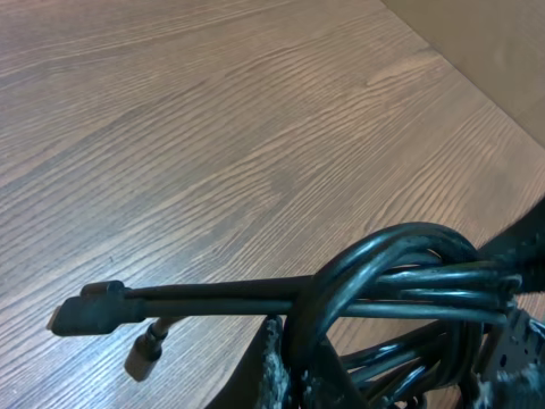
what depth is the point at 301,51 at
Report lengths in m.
0.598
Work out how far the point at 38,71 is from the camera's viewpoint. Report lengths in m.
0.431
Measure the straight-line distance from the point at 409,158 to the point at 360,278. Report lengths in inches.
19.9
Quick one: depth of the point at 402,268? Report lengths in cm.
9.9
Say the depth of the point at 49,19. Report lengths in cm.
47.1
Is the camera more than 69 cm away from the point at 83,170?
no
